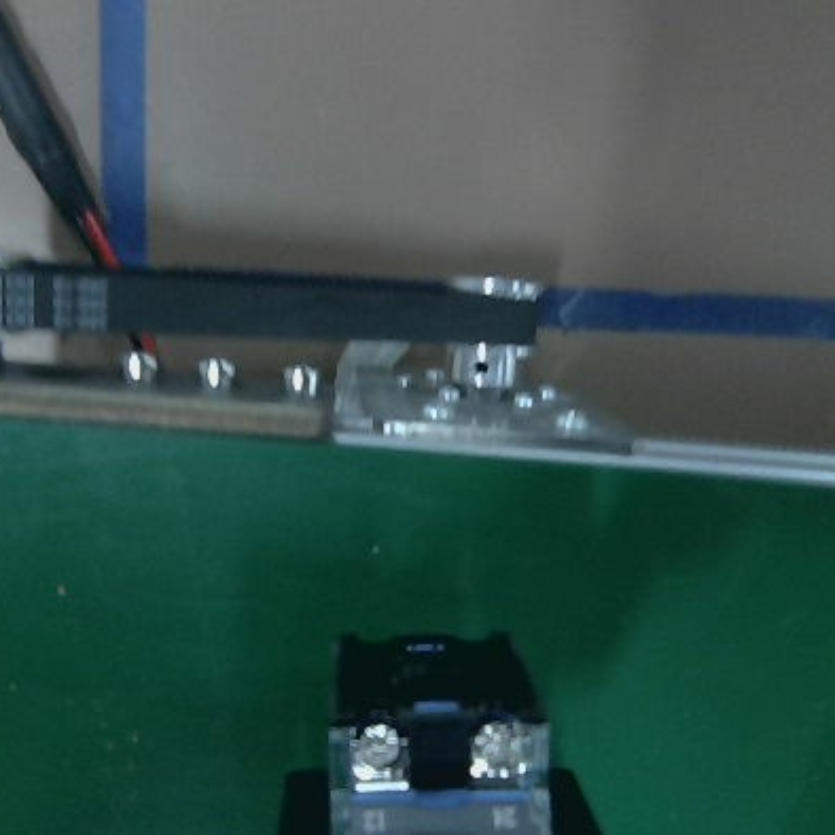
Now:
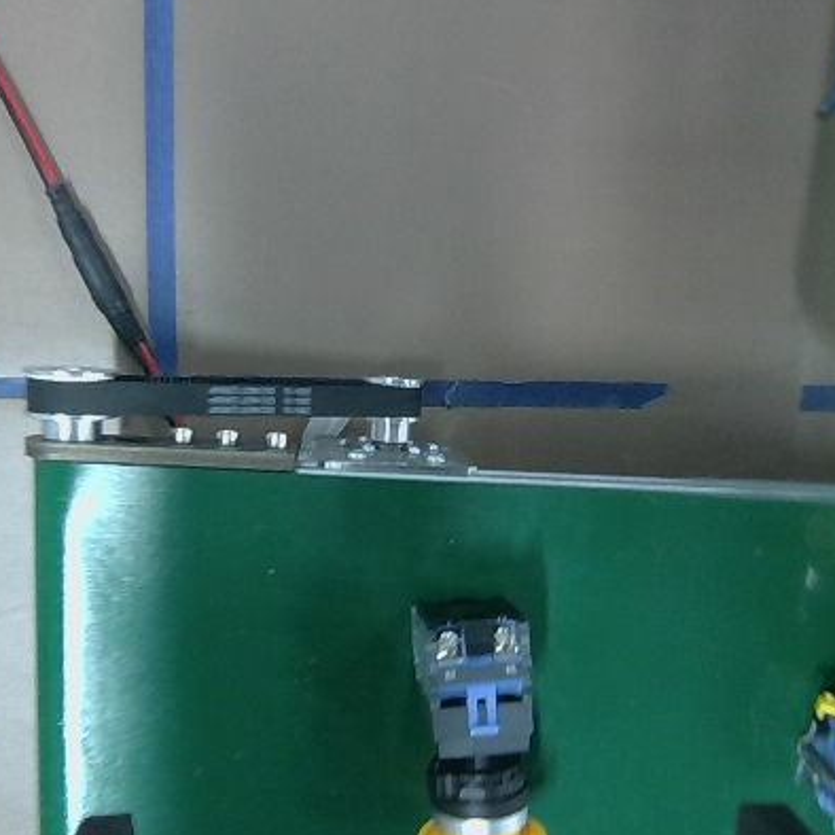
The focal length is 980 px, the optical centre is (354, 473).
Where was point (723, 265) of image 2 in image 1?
out of view
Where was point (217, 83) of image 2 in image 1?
out of view
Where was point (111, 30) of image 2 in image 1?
out of view
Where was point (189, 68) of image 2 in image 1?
out of view
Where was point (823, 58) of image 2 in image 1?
out of view
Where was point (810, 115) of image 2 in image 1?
out of view
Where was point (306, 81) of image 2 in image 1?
out of view
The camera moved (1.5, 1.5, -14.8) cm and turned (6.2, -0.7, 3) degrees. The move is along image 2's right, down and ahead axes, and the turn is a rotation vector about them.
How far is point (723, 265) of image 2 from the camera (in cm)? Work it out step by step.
Same point in image 1: out of view, so can't triangulate
Depth by eye: about 38.3 cm
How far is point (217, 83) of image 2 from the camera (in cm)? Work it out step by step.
Same point in image 1: out of view, so can't triangulate
Depth by eye: about 36.4 cm
